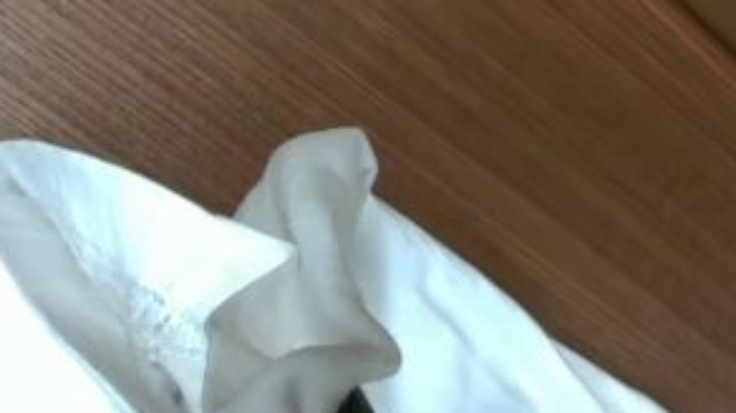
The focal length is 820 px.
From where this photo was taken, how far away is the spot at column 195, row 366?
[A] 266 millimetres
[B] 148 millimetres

[A]

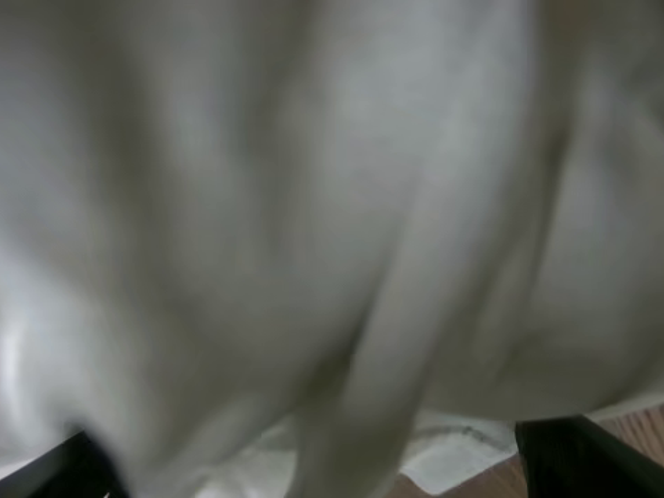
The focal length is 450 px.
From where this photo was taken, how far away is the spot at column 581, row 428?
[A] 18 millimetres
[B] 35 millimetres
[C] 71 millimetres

[C]

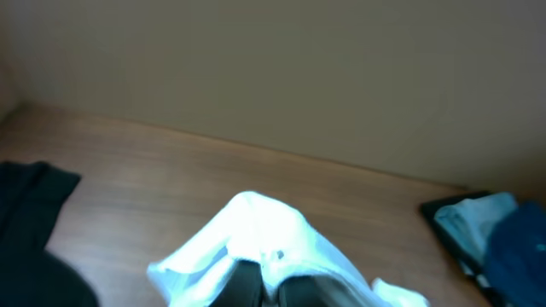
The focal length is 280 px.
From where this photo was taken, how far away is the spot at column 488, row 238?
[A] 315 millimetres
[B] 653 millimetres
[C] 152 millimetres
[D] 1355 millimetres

[B]

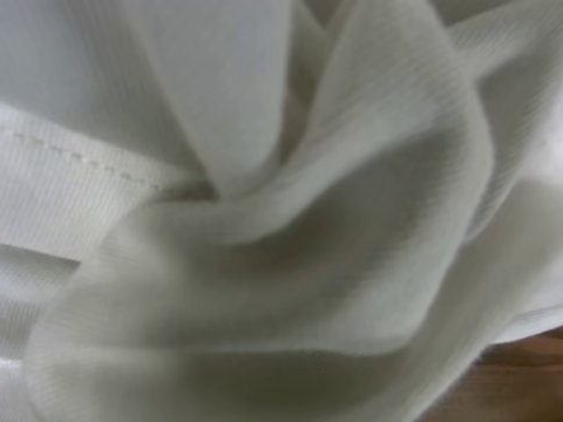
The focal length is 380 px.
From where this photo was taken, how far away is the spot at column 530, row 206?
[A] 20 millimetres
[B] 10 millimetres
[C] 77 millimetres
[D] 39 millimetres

[C]

